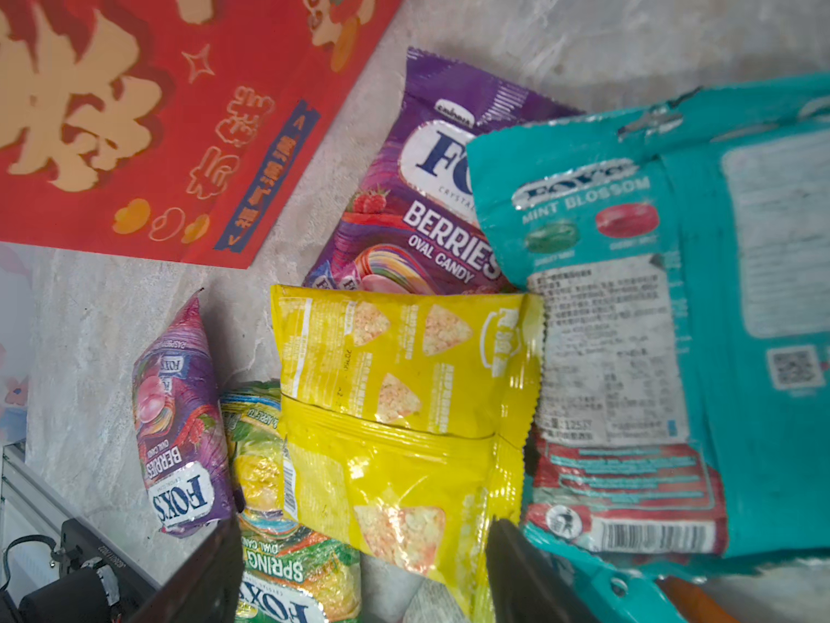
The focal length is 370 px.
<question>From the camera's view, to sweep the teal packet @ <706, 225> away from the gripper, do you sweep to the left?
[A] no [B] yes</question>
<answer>[A]</answer>
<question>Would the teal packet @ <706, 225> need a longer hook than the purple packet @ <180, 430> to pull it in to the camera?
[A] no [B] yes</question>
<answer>[A]</answer>
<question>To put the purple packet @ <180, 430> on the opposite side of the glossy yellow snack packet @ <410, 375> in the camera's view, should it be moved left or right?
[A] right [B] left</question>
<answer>[A]</answer>
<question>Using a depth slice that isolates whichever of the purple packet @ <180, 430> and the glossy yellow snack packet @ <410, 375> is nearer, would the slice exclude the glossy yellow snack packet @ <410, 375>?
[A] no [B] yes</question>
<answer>[A]</answer>
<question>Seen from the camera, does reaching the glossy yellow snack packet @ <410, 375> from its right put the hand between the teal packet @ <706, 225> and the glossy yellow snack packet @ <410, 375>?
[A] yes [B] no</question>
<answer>[A]</answer>
